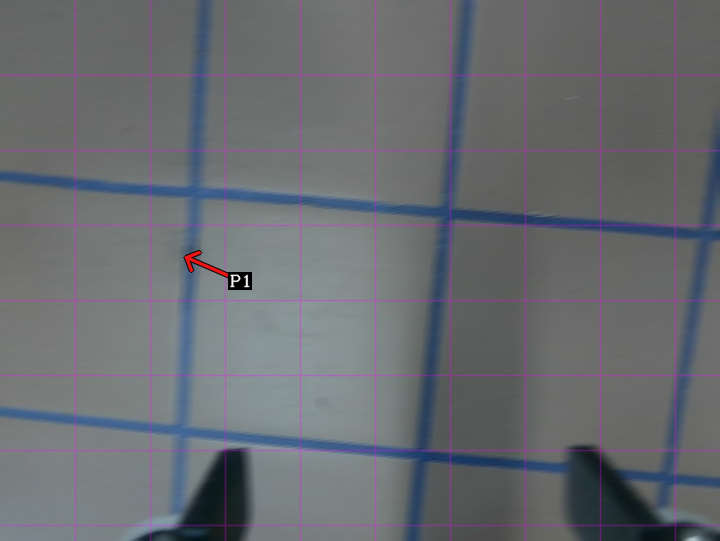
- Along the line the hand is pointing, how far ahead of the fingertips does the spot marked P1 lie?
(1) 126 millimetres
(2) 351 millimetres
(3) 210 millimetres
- (2) 351 millimetres
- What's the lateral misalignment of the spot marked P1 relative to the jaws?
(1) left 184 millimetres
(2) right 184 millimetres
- (1) left 184 millimetres
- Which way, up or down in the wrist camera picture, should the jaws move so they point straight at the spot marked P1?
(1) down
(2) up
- (2) up
